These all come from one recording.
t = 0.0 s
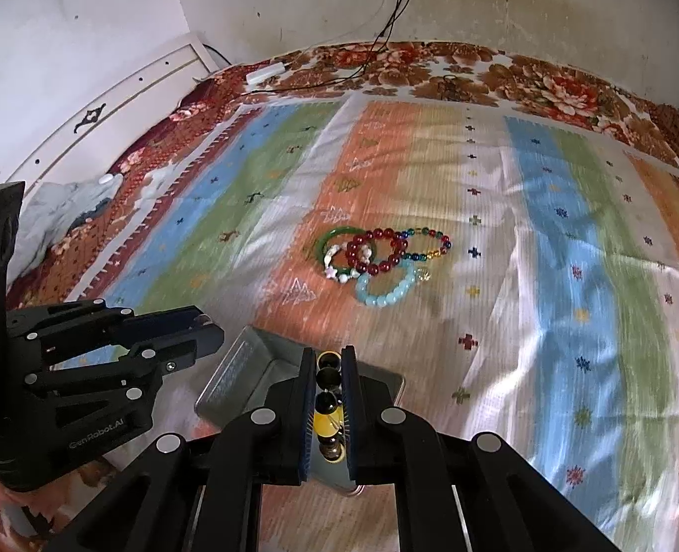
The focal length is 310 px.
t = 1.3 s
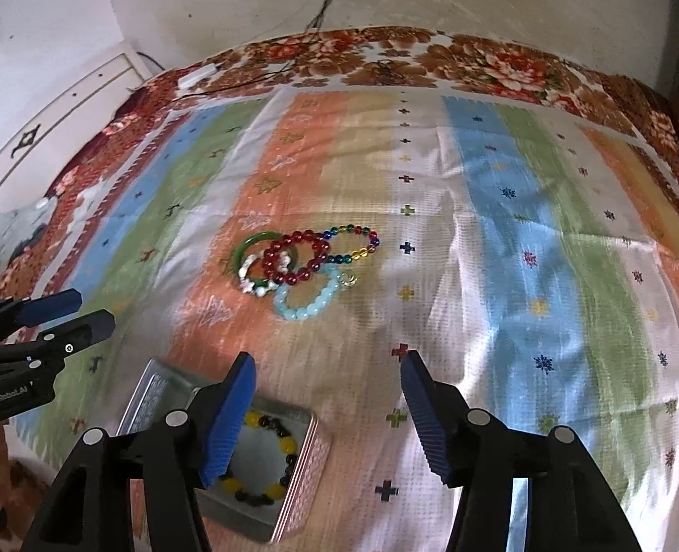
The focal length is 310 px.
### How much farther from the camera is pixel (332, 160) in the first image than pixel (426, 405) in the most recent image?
41.8 centimetres

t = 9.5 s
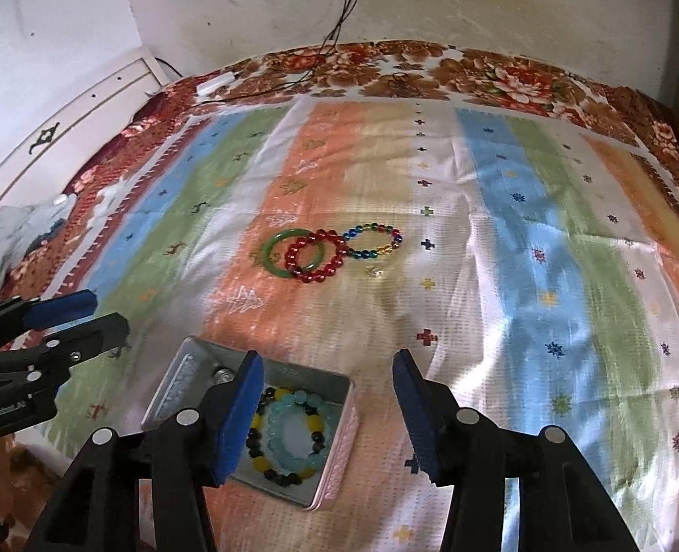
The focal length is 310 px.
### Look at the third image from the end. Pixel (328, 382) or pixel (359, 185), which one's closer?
pixel (328, 382)

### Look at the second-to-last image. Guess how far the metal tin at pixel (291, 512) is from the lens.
approx. 13.7 centimetres

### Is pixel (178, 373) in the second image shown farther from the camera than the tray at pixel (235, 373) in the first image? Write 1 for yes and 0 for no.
0

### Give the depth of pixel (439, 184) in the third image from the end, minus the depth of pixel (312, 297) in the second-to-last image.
12.2 centimetres

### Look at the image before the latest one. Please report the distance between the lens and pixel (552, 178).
approx. 36.8 centimetres

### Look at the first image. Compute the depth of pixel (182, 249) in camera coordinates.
approx. 42.2 centimetres

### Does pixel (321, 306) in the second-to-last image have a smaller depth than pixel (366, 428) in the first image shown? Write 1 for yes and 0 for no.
0

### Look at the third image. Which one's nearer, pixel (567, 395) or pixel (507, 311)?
pixel (567, 395)

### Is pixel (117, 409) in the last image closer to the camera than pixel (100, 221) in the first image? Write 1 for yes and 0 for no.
1

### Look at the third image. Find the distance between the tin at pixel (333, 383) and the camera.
approx. 19.5 centimetres

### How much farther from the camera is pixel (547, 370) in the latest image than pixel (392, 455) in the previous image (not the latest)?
3.6 centimetres

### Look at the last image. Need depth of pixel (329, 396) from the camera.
approx. 22.1 centimetres

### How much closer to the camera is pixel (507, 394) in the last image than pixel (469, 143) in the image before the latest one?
20.4 centimetres

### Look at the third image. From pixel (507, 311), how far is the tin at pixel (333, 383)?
approx. 19.0 centimetres

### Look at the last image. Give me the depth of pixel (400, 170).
approx. 42.9 centimetres

